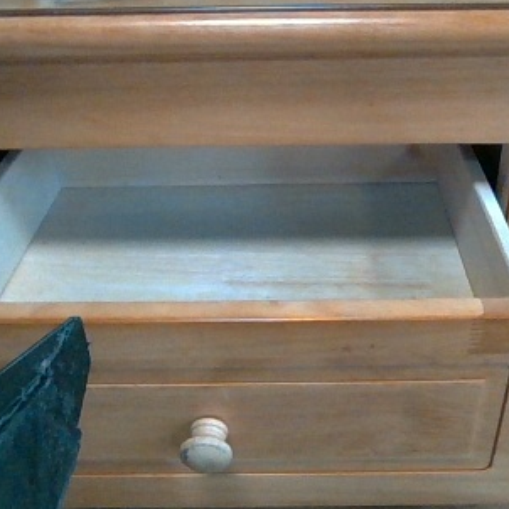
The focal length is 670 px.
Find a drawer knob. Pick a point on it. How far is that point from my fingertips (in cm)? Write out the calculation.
Where the fingertips would meet: at (350, 334), depth ≈ 10.0 cm
Drawer knob: at (204, 452), depth ≈ 32.2 cm
Forward = object depth − fingertip depth = 32.2 − 10.0 = 22.2 cm
Right of the fingertips ≈ -5.3 cm
Down from the fingertips ≈ 10.7 cm
Distance = √(forward² + right² + down²) = √(22.2² + (-5.3)² + 10.7²) = 25.2 cm
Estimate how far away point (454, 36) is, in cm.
37.6
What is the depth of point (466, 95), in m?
0.408
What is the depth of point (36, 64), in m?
0.397
